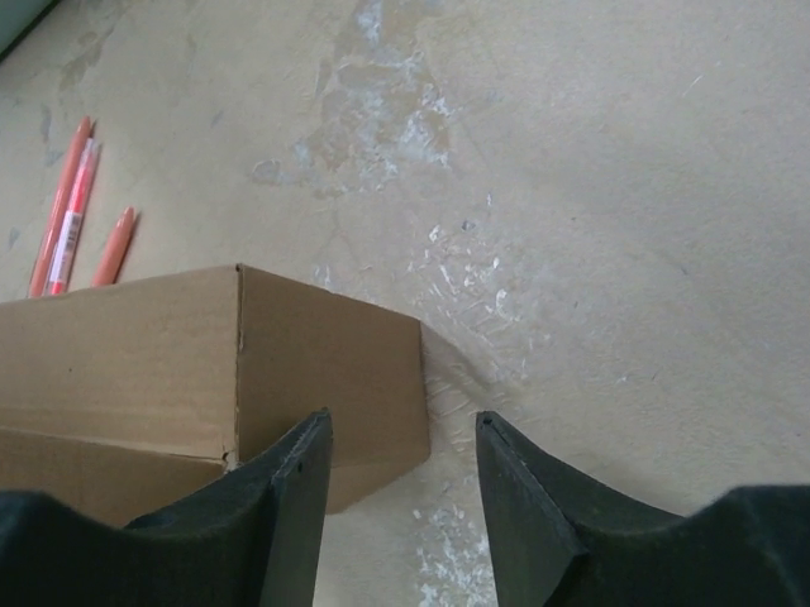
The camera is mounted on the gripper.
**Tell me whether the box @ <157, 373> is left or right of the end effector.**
Left.

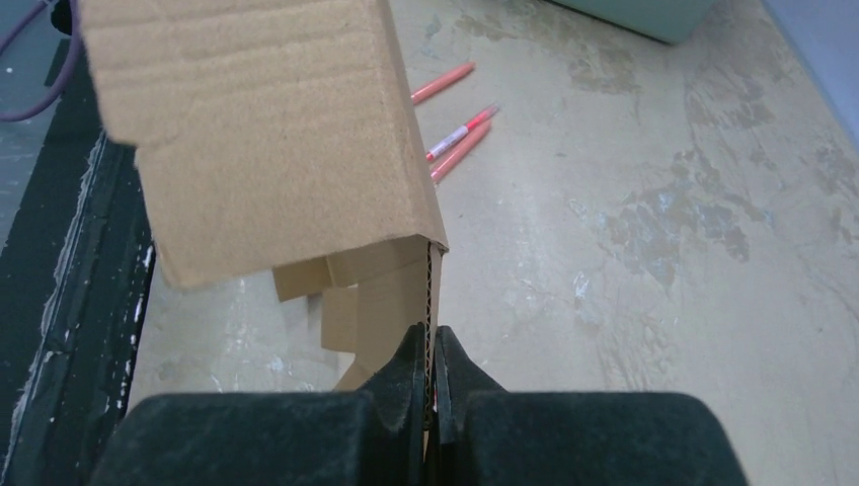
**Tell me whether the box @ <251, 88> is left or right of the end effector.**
Left.

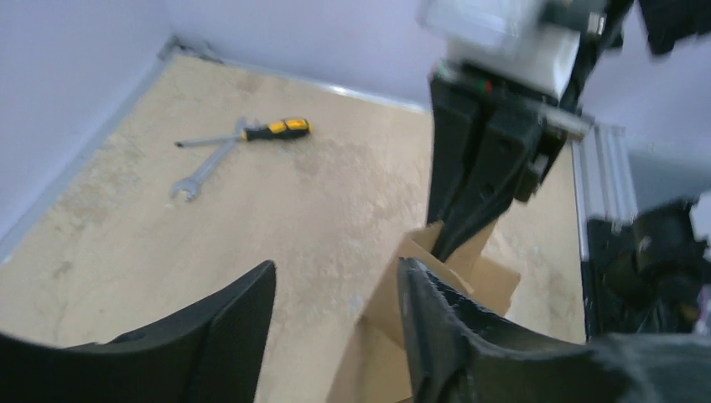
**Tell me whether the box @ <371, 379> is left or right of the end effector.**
Right.

